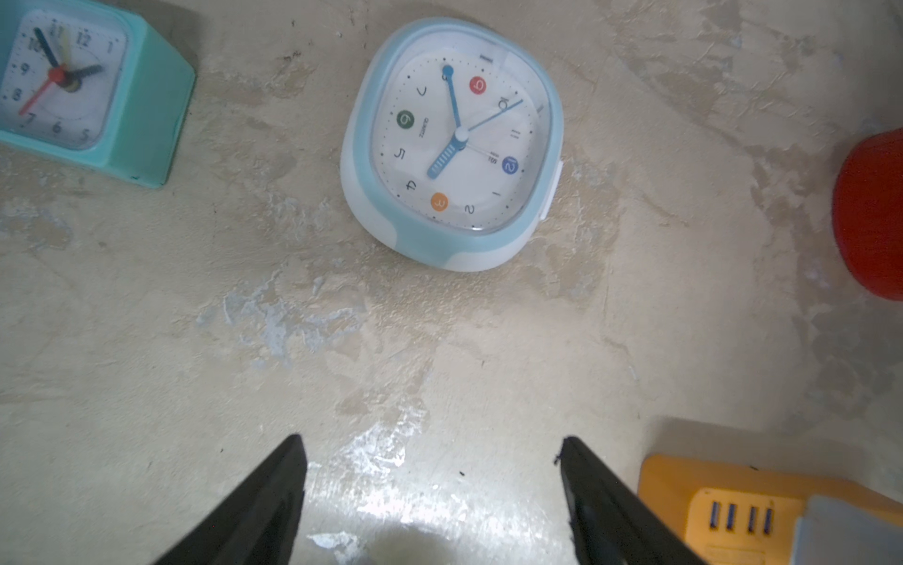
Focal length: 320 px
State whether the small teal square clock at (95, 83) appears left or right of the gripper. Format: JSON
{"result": "left"}

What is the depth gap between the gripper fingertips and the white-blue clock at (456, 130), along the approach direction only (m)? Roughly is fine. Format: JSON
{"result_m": 0.09}

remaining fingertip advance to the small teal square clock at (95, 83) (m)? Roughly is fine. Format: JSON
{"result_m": 0.08}

